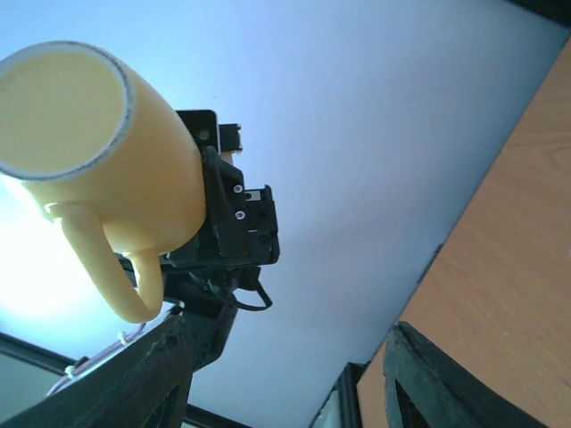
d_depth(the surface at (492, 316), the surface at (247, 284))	6.3 centimetres
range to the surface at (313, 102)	59.7 centimetres
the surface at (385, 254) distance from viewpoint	67.0 centimetres
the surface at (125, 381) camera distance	6.5 centimetres
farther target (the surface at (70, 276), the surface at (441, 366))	the surface at (70, 276)
